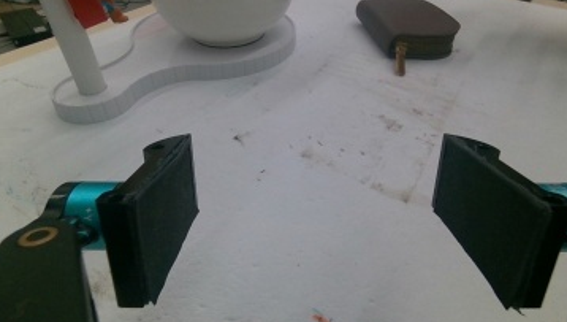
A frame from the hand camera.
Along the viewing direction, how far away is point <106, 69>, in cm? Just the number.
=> 29.2
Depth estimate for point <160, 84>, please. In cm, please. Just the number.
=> 29.5
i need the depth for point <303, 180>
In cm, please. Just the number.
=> 21.8
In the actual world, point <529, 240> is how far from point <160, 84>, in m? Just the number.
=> 0.286
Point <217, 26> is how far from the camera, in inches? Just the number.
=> 11.5
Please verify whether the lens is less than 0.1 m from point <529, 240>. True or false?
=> true
